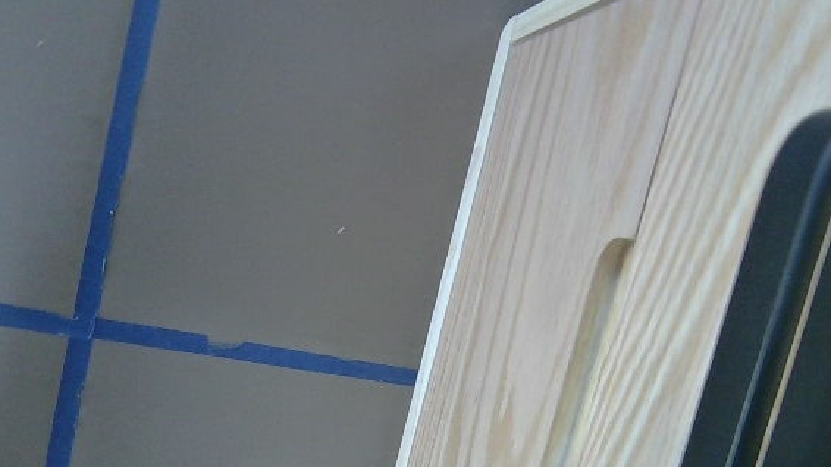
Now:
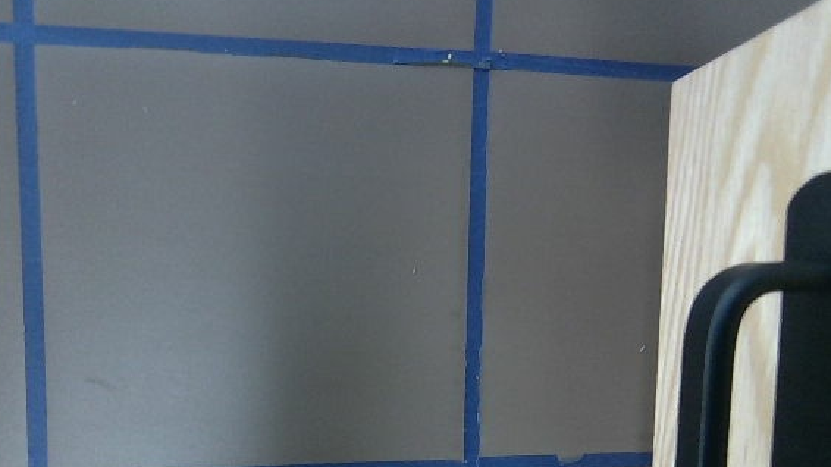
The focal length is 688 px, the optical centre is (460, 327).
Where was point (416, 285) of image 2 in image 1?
[39, 64]
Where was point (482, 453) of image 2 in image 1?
[102, 312]
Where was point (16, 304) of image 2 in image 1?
out of view
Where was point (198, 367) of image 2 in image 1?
out of view
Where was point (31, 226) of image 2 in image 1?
out of view
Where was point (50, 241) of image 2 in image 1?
out of view
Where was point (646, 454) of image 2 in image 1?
[324, 358]
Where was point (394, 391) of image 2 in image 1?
out of view
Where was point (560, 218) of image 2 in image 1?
[264, 35]
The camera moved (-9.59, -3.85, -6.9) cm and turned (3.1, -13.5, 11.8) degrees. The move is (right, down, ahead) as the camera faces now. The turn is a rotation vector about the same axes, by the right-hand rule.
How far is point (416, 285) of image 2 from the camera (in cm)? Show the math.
In image 1: (39, 64)
Lens distortion: small
With the camera's turn undone = (39, 64) rotated by (-3.1, 13.5, -11.8) degrees = (206, 196)
Parallax in x = 206 - 416 = -210 px
Pixels from centre = 206 - 460 = -254 px
Depth = (focal length * move right - pixels from centre * move ahead) / parallax = (688 * (-9.59) - (-254) * (-6.9)) / (-210) = (-6597.92 - 1752.6) / (-210) = -8350.52 / (-210) = 39.8 cm
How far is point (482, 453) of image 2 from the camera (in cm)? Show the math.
In image 1: (102, 312)
Lens distortion: small
With the camera's turn undone = (102, 312) rotated by (-3.1, 13.5, -11.8) degrees = (295, 401)
Parallax in x = 295 - 482 = -187 px
Pixels from centre = 295 - 460 = -165 px
Depth = (focal length * move right - pixels from centre * move ahead) / parallax = (688 * (-9.59) - (-165) * (-6.9)) / (-187) = (-6597.92 - 1138.5) / (-187) = -7736.42 / (-187) = 41.4 cm
